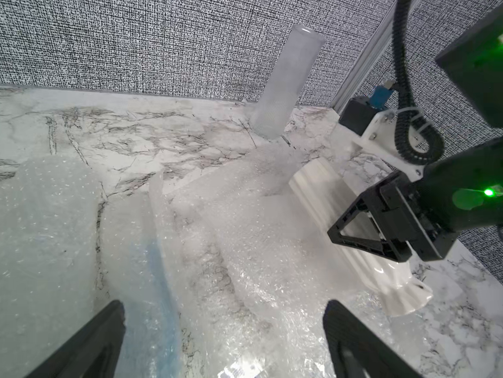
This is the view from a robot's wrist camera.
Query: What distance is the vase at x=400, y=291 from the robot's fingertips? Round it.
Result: about 0.23 metres
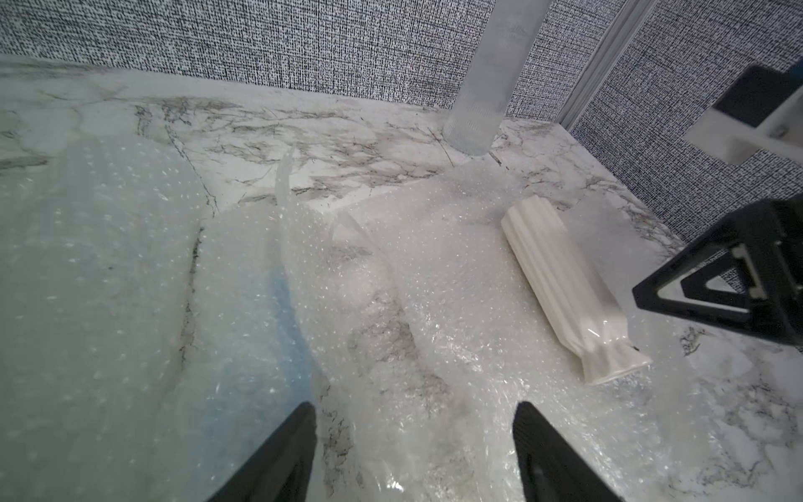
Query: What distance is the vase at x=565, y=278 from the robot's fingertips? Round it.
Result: about 0.24 metres
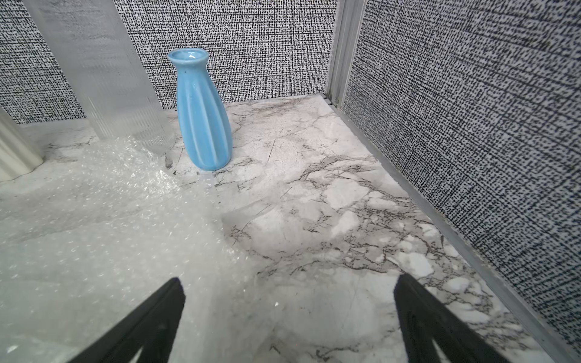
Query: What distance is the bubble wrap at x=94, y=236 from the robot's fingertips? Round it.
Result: about 0.22 metres
